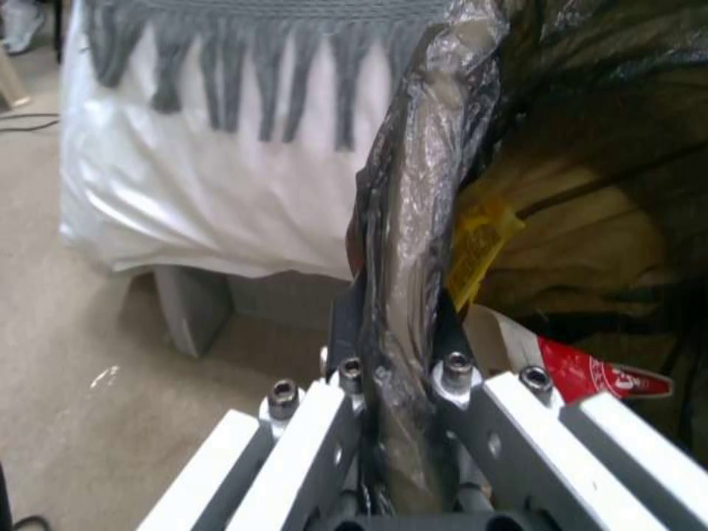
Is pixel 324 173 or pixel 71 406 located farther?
pixel 71 406

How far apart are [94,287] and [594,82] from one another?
36.85 inches

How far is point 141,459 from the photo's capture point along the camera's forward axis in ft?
1.86

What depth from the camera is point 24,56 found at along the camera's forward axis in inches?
65.27

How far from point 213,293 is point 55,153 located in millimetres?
868

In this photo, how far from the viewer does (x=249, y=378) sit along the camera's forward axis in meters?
0.67

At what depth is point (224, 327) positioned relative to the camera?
741mm

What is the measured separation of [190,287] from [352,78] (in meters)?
0.43

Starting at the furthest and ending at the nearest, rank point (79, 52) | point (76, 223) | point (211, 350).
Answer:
point (211, 350) > point (76, 223) > point (79, 52)

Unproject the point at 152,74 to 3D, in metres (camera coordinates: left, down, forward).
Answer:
(0.236, -0.170, 0.421)

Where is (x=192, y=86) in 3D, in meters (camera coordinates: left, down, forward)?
(0.186, -0.156, 0.413)

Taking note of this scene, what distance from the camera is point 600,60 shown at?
14.6 centimetres

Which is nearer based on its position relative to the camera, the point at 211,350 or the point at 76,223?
the point at 76,223

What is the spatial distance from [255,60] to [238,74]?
0.02 m

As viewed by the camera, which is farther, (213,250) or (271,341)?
(271,341)

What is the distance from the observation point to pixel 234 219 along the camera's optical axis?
468mm

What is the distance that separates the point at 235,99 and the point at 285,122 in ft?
0.20

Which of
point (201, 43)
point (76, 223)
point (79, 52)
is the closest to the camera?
point (201, 43)

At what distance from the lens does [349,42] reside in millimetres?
355

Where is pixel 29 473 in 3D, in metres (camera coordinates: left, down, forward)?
(0.494, 0.235, 0.544)

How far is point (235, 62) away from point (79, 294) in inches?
25.31

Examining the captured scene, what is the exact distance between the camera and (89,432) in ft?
1.93

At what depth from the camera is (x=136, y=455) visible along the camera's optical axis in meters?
0.57
